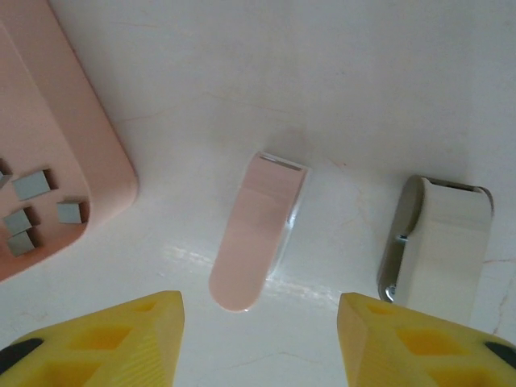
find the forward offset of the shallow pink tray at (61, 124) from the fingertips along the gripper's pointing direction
Roughly 2.2 inches.
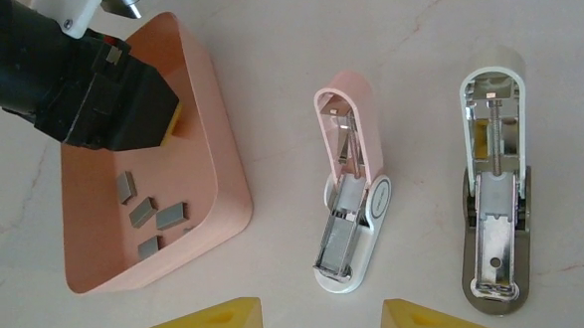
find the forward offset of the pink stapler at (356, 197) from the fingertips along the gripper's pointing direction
Roughly 4.1 inches.
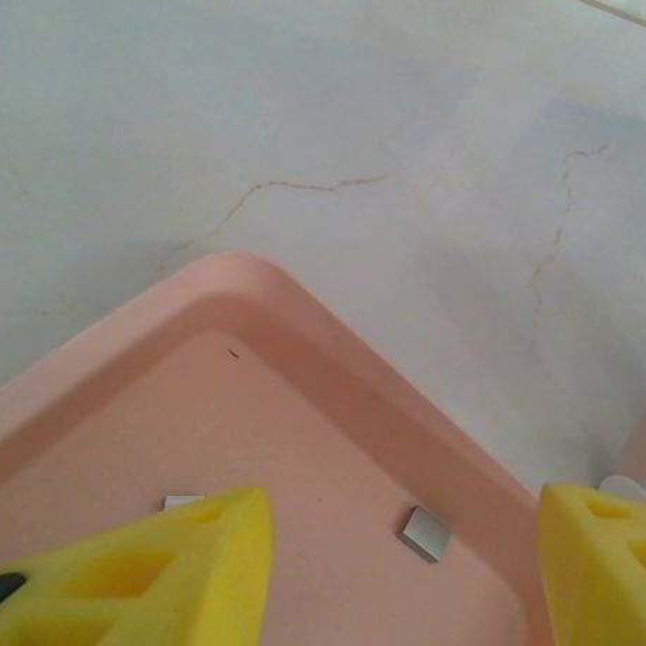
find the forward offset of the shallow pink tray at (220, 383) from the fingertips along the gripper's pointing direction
Roughly 3.8 inches.
